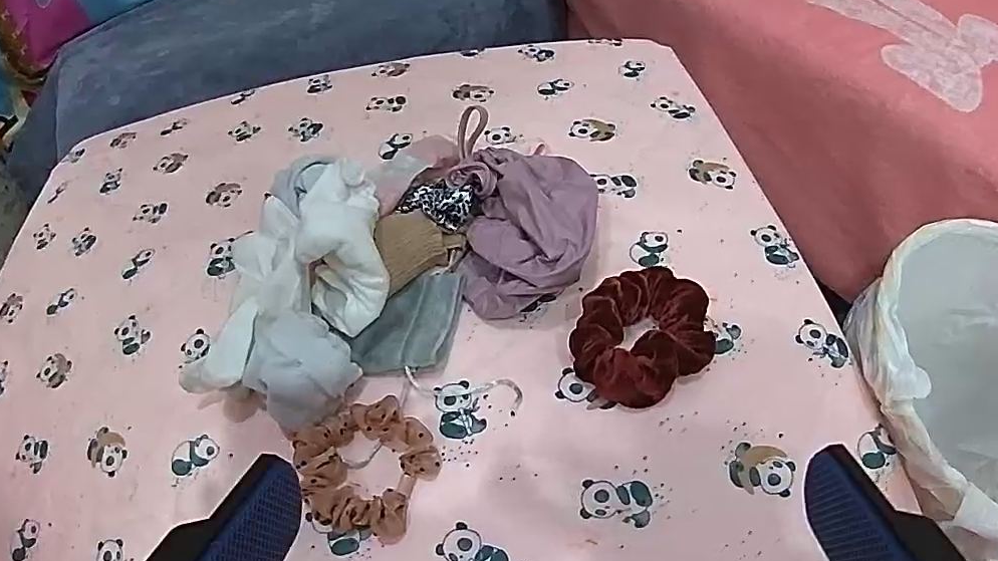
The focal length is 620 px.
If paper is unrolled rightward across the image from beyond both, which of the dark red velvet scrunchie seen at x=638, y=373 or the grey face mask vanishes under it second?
The dark red velvet scrunchie.
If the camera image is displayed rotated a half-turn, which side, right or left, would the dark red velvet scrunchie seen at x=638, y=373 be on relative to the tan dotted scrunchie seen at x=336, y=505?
Left.
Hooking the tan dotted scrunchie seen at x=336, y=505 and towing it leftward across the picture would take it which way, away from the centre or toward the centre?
Away from the centre.
